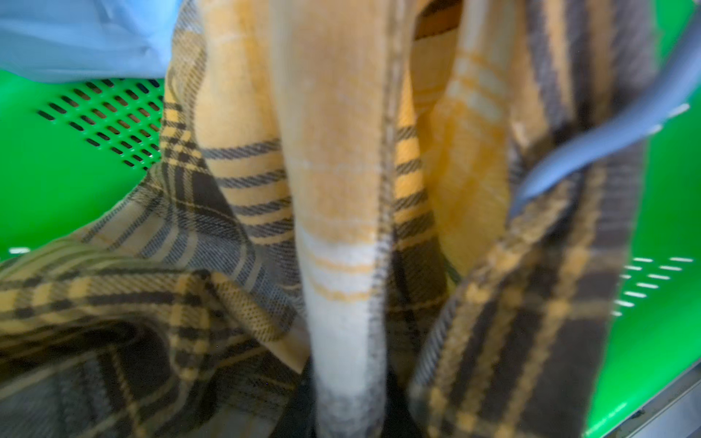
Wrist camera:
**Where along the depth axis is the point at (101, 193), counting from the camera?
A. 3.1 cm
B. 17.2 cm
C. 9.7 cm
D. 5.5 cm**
B.

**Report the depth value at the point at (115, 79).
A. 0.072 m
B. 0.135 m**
B.

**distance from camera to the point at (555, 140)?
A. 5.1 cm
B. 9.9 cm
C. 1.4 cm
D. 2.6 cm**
A.

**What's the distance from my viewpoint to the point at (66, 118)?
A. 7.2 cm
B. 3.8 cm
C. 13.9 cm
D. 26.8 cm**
C.

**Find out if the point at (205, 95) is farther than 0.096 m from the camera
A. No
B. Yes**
A.

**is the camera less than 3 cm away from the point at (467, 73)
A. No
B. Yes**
A.

